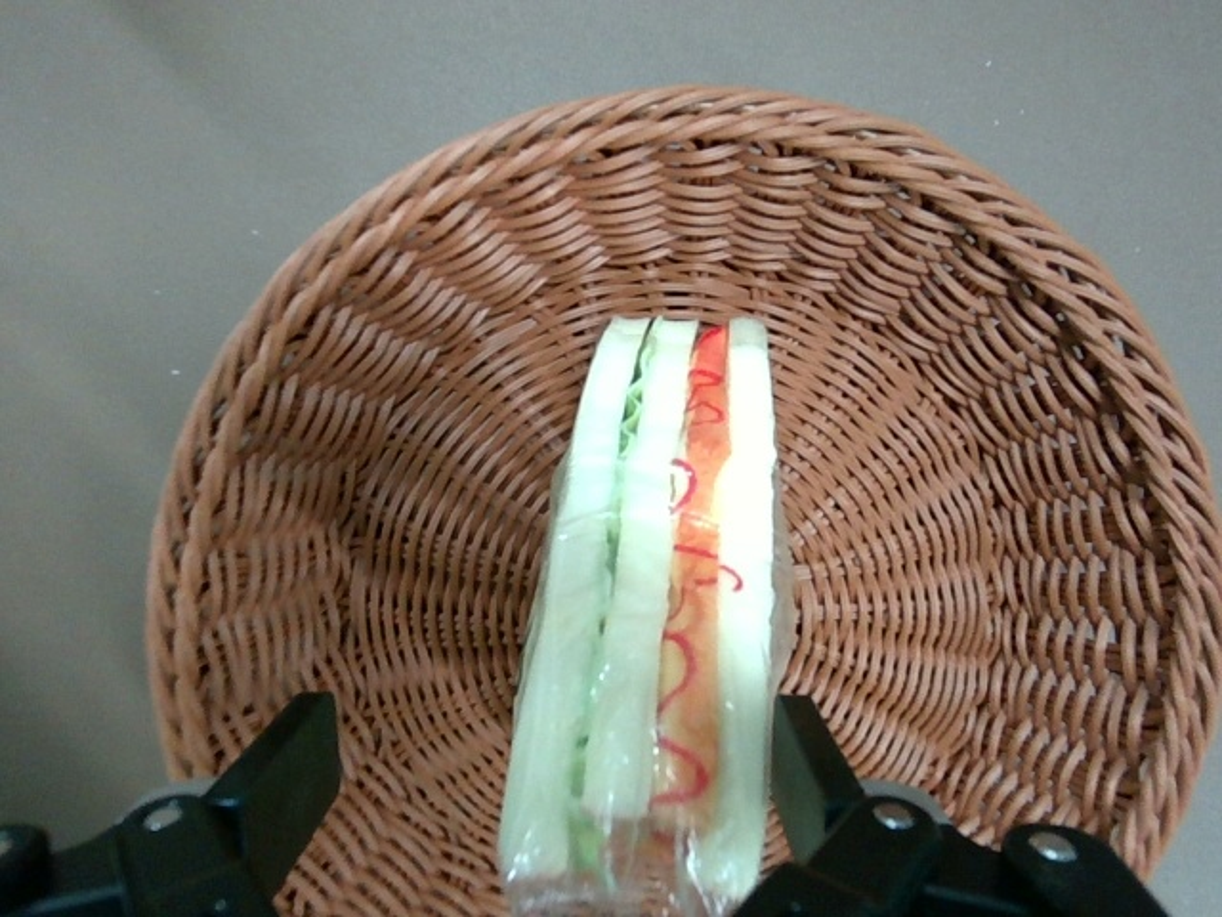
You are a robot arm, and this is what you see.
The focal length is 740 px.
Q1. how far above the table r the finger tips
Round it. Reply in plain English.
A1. The fingertips are 4 in off the table.

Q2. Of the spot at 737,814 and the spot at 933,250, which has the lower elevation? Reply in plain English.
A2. The one that's lower is the spot at 933,250.

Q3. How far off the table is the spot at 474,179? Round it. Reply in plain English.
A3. Measured up from the table, the spot at 474,179 is at 2 in.

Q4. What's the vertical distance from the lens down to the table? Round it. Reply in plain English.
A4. The camera is 10 in above the table.

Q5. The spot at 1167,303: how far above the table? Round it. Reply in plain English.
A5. The spot at 1167,303 is 0 in above the table.

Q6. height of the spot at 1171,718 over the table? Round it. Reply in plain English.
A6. The spot at 1171,718 is 2 in above the table.

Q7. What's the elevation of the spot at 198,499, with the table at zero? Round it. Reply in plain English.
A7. The spot at 198,499 is 2 in above the table.

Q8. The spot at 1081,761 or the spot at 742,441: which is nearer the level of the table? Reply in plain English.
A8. The one that's lower is the spot at 1081,761.

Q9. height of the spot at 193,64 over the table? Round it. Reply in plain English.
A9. Relative to the table, the height of the spot at 193,64 is 0 in.

